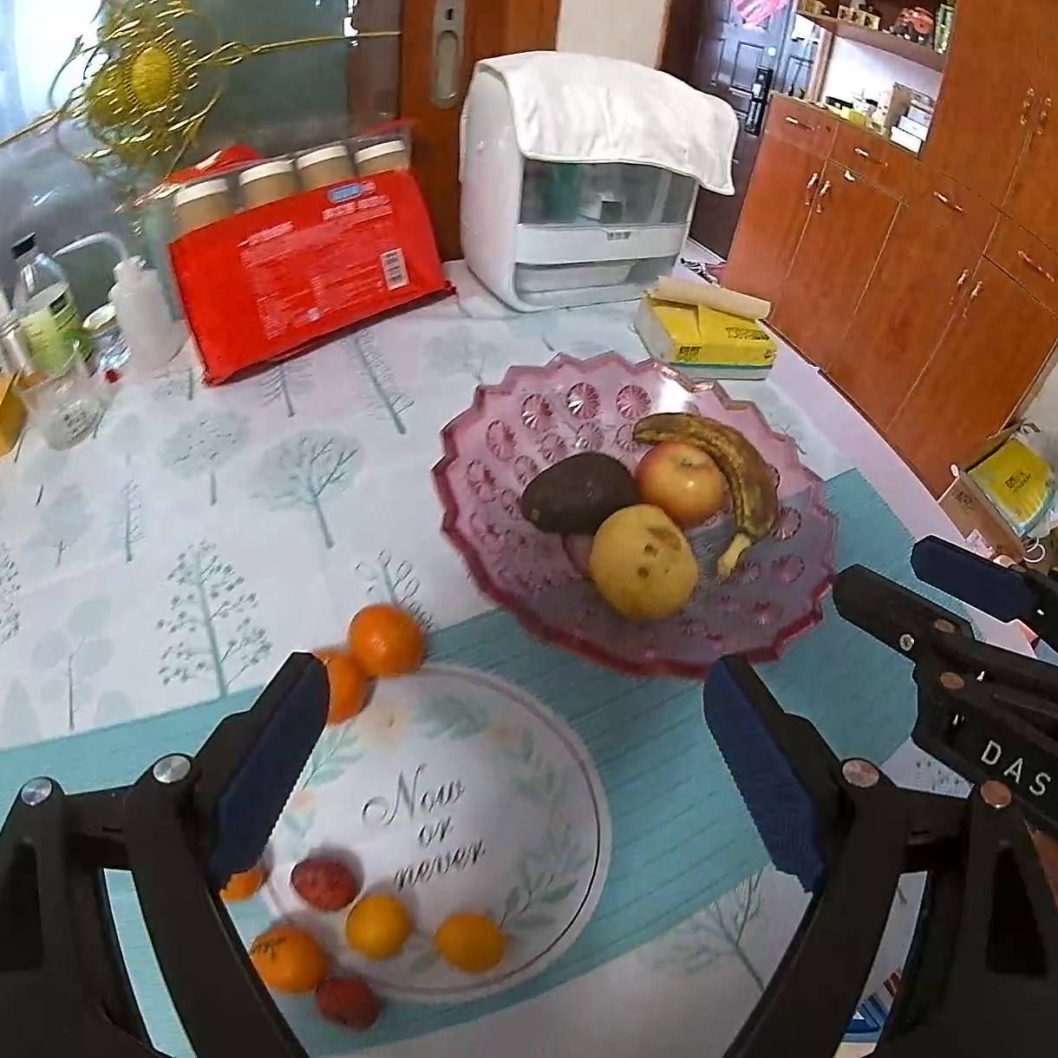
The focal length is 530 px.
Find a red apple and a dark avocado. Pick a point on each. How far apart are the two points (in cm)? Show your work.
Red apple: pixel (679, 476), depth ~ 35.5 cm
Dark avocado: pixel (578, 492), depth ~ 34.8 cm
Difference in the image plane ~ 7.3 cm
Depth difference = 35.5 - 34.8 = 0.7 cm
Straight-line distance = sqrt(difference in the image plane**2 + depth difference**2) = sqrt(7.3**2 + 0.7**2) = 7.3 cm
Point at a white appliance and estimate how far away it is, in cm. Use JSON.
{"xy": [583, 155], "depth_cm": 41.5}
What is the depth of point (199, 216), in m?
0.371
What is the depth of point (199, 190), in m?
0.361
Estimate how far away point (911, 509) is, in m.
0.443
